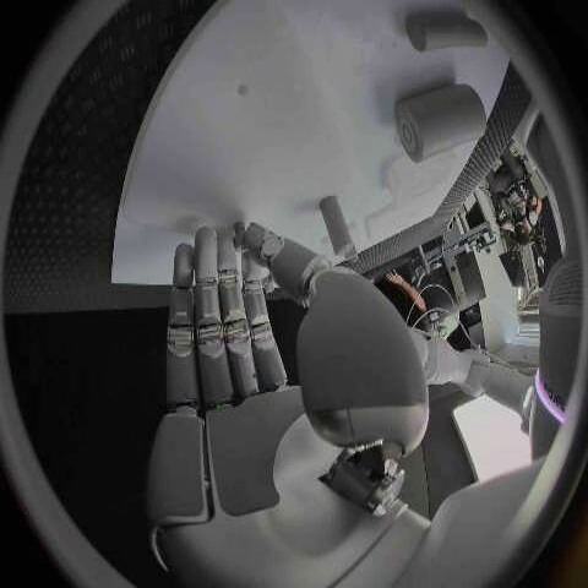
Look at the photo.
Ranking the surface at column 277, row 195 and the surface at column 210, row 158 by distance from the camera, which comes out farther?
[a] the surface at column 210, row 158
[b] the surface at column 277, row 195

b

Straight-line distance, the surface at column 298, row 159 to the surface at column 349, row 218?
[a] 2.1 centimeters
[b] 12.6 centimeters
[c] 7.0 centimeters
[d] 3.9 centimeters

b

Which is farther away in this picture, the short peg at pixel column 335, row 219 or the surface at column 301, row 132?
[a] the short peg at pixel column 335, row 219
[b] the surface at column 301, row 132

a

Relative to the camera, is the surface at column 304, row 137 farther off than the surface at column 162, row 286?
[a] No
[b] Yes

a

Work out how far the surface at column 349, row 218 is from the camera's viewpoint.
[a] 19.0 centimeters
[b] 34.5 centimeters
[c] 62.8 centimeters

a

How far from the camera would you say the surface at column 298, row 159 is?
[a] 13.7 centimeters
[b] 8.6 centimeters

b

Distance from the short peg at pixel column 335, row 219 to the surface at column 301, row 132?
[a] 0.7 centimeters
[b] 1.5 centimeters
[c] 3.0 centimeters
[d] 6.0 centimeters

d

